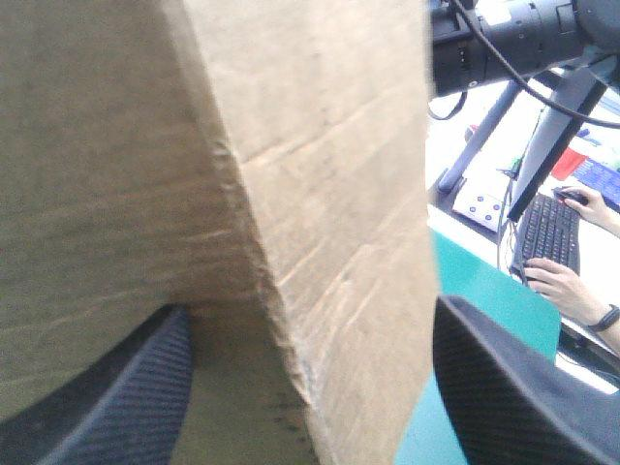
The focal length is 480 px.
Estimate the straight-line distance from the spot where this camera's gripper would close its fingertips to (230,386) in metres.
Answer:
0.03

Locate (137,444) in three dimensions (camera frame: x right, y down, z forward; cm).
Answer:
(-3.0, 4.2, 8.6)

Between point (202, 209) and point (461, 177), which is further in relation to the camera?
point (461, 177)

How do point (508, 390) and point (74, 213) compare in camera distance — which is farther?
point (74, 213)

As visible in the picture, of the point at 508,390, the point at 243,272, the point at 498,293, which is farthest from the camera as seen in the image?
the point at 498,293

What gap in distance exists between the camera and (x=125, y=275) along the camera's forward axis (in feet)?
0.38

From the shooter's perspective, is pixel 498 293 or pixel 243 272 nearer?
pixel 243 272

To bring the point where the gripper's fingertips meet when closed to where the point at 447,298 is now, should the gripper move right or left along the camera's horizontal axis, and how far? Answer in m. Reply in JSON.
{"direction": "right", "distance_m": 0.032}

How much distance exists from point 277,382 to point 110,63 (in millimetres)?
83

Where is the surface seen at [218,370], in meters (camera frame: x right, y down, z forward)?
(-0.022, 0.041, 0.122)

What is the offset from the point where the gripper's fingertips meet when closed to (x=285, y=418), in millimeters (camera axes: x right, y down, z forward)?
(-7, 23, 4)

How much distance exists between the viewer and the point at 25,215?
114mm

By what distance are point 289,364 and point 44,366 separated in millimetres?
67

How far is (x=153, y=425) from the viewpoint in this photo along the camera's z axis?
9.4 cm

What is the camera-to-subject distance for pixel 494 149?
1186 millimetres

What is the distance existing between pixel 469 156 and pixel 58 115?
105.1 cm

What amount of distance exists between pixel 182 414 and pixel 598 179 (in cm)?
142.8

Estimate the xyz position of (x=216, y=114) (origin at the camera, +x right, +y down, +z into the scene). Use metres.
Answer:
(-0.019, -0.019, 0.099)

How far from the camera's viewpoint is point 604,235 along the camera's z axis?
1.06 m

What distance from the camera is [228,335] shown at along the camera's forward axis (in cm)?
11.7

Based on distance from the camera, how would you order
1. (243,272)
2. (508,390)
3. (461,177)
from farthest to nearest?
(461,177) → (243,272) → (508,390)

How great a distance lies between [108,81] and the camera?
3.91 inches

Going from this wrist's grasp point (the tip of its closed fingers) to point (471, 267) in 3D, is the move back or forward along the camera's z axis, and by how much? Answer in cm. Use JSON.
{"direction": "forward", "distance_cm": 66.7}

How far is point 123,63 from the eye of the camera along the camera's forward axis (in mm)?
98

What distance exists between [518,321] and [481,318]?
2.279 feet

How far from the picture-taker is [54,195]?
0.11 metres

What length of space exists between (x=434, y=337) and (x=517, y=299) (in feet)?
2.37
